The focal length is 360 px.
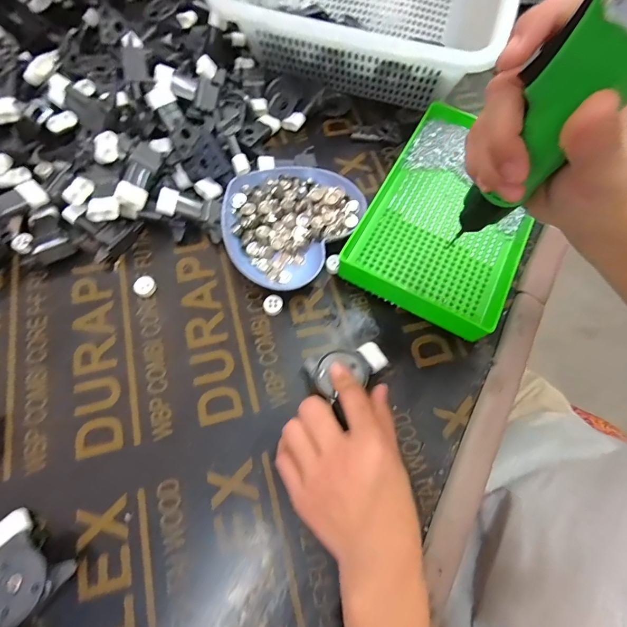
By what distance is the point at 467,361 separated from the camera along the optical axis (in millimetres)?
334

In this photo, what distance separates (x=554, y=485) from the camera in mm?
284

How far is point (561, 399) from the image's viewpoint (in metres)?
0.51

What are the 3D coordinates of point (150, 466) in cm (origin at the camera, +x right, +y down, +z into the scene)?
(-13.0, 12.2, 28.4)

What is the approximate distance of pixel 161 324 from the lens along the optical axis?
332 millimetres

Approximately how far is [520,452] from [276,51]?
0.53 meters

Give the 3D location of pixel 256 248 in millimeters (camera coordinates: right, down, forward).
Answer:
(-57, -65, 359)

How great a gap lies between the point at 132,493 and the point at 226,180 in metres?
0.30

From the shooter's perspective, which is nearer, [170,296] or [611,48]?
[611,48]

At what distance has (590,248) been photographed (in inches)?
9.85

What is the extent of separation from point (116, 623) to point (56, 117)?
43.5 centimetres

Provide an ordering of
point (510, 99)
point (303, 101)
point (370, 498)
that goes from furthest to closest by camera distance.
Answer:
1. point (303, 101)
2. point (370, 498)
3. point (510, 99)

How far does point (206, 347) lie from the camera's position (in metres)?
0.33

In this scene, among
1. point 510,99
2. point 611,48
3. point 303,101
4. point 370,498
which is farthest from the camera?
point 303,101

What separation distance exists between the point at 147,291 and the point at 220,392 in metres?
0.12

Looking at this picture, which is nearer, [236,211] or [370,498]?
[370,498]

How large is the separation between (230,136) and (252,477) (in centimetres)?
31.8

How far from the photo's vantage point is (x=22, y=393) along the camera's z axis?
305mm

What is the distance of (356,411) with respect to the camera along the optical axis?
9.89 inches

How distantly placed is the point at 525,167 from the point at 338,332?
0.20 m

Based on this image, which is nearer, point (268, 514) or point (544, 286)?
point (268, 514)

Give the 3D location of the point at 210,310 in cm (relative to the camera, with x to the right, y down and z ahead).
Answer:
(-9.8, -0.3, 34.0)

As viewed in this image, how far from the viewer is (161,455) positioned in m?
0.29
